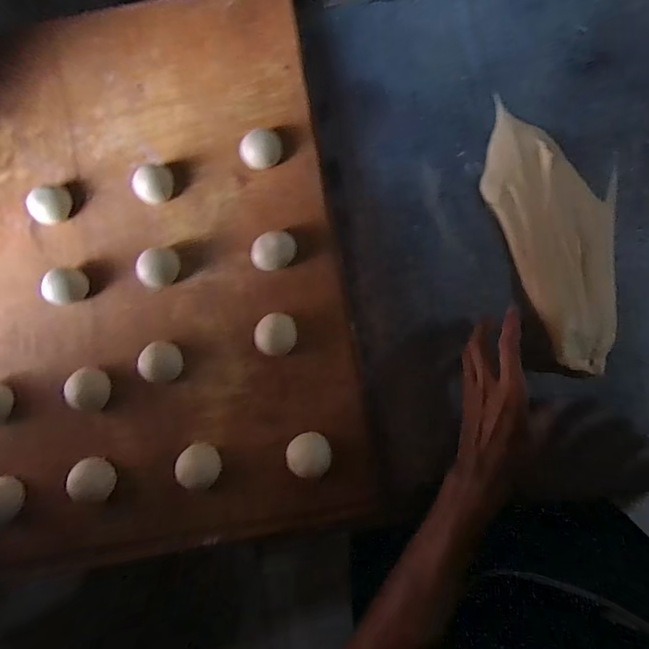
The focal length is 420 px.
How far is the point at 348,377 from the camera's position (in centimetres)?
46.1

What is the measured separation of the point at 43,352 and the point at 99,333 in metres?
0.07

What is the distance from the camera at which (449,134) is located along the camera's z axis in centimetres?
48.2

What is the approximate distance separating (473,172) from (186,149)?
1.101ft

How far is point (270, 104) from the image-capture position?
0.48 meters

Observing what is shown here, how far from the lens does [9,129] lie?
20.82 inches

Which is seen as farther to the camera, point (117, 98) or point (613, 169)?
point (117, 98)

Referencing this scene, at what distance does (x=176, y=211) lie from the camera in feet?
1.57

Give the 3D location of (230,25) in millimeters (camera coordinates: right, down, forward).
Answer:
(-112, -361, 490)

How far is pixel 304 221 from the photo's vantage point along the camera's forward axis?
459 mm

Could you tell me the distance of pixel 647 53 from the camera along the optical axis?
44.6cm

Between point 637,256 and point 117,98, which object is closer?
point 637,256

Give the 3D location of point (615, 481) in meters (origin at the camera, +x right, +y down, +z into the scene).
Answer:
(0.309, 0.165, 0.433)

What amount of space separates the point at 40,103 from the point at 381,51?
429mm

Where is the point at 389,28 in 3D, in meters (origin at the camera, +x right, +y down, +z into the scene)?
(0.085, -0.383, 0.513)

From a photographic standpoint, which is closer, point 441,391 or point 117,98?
point 441,391

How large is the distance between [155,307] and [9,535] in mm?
311

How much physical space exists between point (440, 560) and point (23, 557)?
484 mm

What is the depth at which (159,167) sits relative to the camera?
1.565 ft

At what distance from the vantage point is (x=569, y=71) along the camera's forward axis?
1.524ft

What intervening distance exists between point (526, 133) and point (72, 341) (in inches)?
22.75
